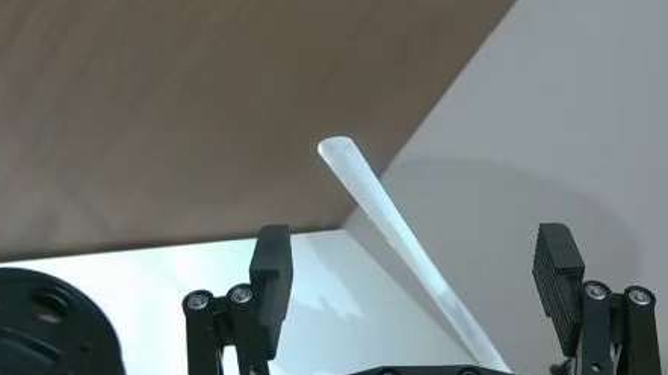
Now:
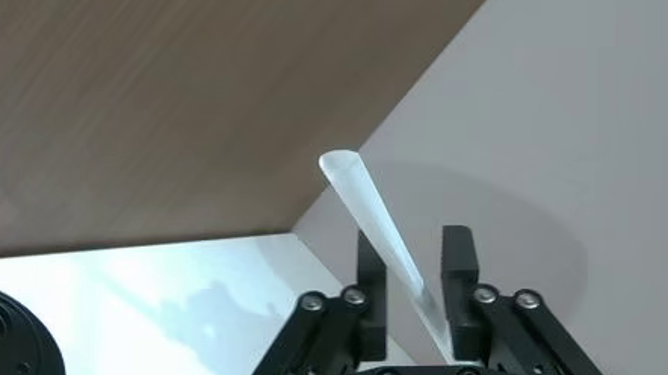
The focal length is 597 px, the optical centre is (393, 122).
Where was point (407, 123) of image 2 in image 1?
[450, 117]
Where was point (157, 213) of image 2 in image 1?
[211, 212]
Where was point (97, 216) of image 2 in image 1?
[155, 216]
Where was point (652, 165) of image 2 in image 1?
out of view
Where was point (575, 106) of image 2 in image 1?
[618, 93]
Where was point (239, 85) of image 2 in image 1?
[280, 87]
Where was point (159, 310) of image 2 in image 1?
hidden
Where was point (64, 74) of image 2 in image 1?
[115, 84]
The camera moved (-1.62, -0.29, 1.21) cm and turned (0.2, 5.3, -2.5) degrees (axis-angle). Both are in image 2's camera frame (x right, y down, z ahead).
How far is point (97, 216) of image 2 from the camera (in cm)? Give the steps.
In image 1: (155, 216)
Lens distortion: small
Without the rotation = (155, 216) rotated by (-0.2, -5.3, 2.5) degrees = (84, 210)
Disparity in x = 84 - 97 = -13 px
Pixels from centre = 84 - 393 = -309 px
Depth = (focal length · move right - pixels from centre · move ahead) / disparity = (597 · (-1.62) - (-309) · 1.21) / (-13) = (-967.14 - (-373.89)) / (-13) = -593.25 / (-13) = 45.6 cm
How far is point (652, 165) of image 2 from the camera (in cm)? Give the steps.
In image 1: out of view, so can't triangulate
Estimated depth ≈ 66.3 cm
